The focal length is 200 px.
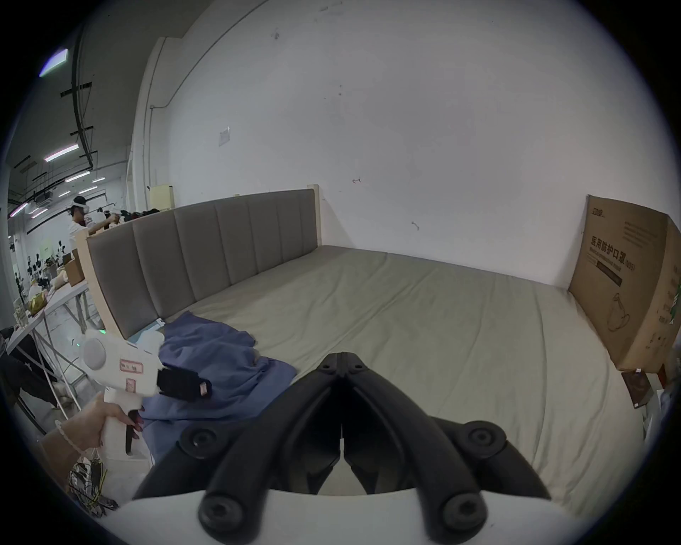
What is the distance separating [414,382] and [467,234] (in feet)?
2.580

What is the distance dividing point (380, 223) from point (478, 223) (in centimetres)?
50.7

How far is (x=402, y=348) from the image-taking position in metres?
0.427

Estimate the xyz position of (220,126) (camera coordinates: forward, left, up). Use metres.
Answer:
(1.415, 1.194, 1.453)

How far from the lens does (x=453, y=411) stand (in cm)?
26.2

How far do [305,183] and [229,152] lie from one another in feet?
3.313

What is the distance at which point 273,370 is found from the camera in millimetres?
369

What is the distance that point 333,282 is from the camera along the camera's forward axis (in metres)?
0.750

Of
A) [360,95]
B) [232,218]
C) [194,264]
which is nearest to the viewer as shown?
[194,264]

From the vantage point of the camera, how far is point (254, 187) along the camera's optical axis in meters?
1.449

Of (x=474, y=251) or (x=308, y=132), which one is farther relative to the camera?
(x=308, y=132)

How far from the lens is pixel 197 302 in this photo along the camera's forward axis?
0.625m

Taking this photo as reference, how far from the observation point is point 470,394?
0.285 meters

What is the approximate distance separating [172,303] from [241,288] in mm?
277

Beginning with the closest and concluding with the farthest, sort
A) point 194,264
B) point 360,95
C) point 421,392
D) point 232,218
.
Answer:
point 421,392
point 194,264
point 232,218
point 360,95

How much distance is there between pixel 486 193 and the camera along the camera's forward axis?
71.7 cm

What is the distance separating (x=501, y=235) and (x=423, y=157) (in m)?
0.523

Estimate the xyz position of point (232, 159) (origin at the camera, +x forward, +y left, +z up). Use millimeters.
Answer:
(1474, 974, 1024)

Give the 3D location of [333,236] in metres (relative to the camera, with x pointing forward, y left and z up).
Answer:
(1.233, 0.042, 0.227)

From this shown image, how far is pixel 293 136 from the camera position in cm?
110.3

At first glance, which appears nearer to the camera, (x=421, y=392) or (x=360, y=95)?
(x=421, y=392)

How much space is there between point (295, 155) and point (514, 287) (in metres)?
1.414
